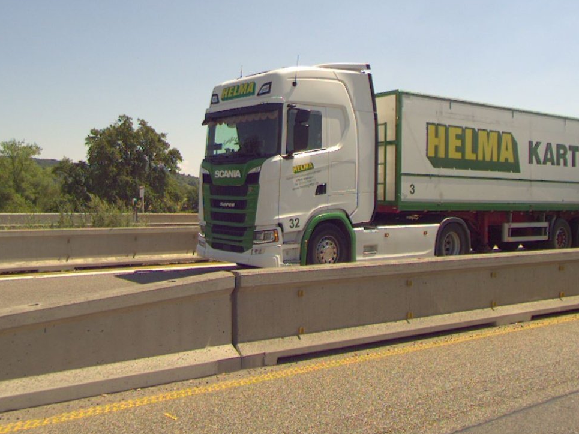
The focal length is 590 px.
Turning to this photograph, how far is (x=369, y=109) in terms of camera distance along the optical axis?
464 inches

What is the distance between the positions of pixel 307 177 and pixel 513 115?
6764 mm

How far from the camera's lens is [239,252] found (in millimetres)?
11454

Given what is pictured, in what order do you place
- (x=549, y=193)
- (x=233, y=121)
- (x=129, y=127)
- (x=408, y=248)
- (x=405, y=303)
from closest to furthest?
(x=405, y=303)
(x=233, y=121)
(x=408, y=248)
(x=549, y=193)
(x=129, y=127)

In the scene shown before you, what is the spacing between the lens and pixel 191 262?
12.9 m

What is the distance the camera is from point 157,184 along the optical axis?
60270mm

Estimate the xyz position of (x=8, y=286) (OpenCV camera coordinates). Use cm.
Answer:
(-459, 112, 918)

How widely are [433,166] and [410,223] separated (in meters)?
1.38

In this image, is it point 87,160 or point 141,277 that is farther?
point 87,160

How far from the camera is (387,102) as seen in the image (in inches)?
474

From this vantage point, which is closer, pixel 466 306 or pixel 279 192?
pixel 466 306

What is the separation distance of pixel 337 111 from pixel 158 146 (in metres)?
51.8

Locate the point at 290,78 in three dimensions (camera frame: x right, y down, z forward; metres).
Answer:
(0.01, -2.45, 10.86)

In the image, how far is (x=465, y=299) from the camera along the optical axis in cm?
725

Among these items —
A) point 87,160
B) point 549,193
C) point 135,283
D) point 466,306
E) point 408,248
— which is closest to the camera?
point 466,306

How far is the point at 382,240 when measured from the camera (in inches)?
476

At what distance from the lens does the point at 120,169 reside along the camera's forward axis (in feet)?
190

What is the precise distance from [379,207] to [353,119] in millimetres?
1760

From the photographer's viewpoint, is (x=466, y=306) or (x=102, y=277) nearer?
(x=466, y=306)

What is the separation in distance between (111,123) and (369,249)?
180 ft

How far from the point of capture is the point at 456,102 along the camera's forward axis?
13561 millimetres

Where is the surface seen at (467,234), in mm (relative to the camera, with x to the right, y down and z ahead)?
(3928, 356, 14138)

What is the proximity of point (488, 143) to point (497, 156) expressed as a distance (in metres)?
0.44
